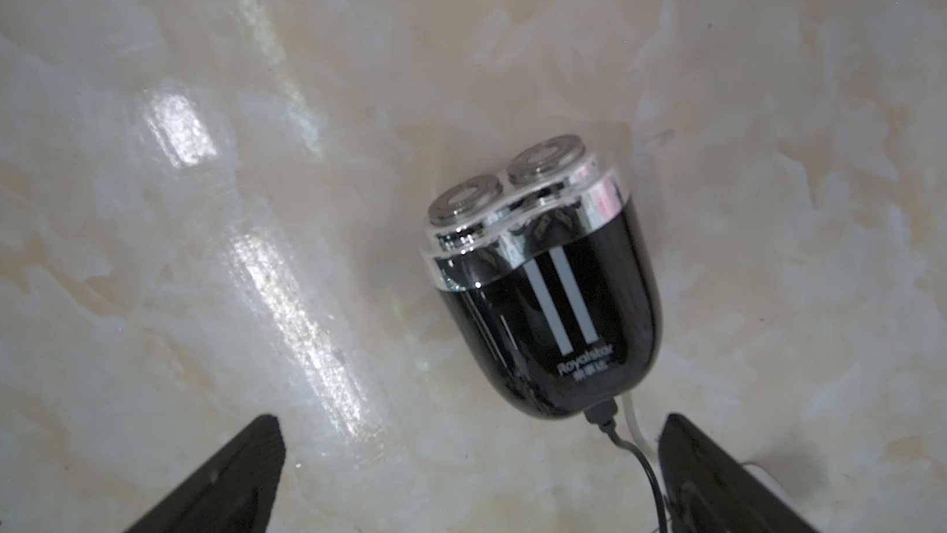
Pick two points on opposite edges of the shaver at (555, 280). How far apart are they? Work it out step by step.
Actual size ≈ 5.2 cm
Opposite edges: (459, 329), (642, 236)
Apparent size = √((642 − 459)² + (329 − 236)²) = 205 px
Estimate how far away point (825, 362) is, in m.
0.149
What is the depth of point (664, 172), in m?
0.123
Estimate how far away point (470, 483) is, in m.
0.153
